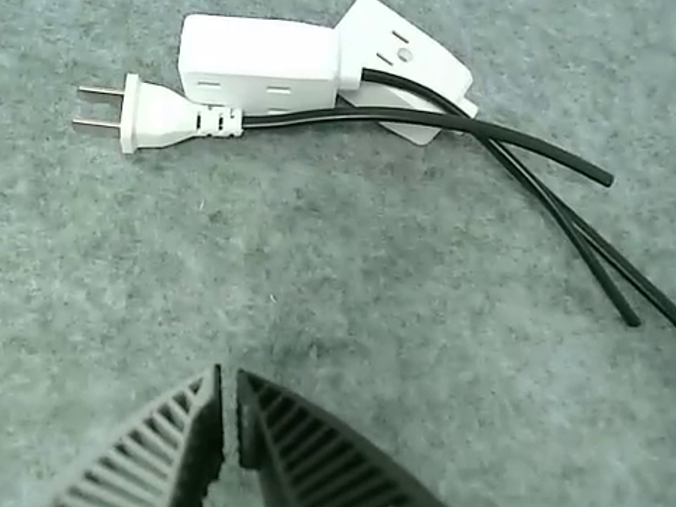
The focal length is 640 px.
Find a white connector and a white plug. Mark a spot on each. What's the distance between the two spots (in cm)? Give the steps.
White connector: pixel (159, 118), depth ≈ 16.4 cm
White plug: pixel (262, 66), depth ≈ 16.4 cm
Difference in the image plane ≈ 2.9 cm
Depth difference = 16.4 - 16.4 = 0.0 cm
Straight-line distance = √(difference in the image plane² + depth difference²) = √(2.9² + 0.0²) = 2.9 cm
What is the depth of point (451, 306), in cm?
17.7
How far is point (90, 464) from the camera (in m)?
0.10
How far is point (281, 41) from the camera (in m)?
0.17
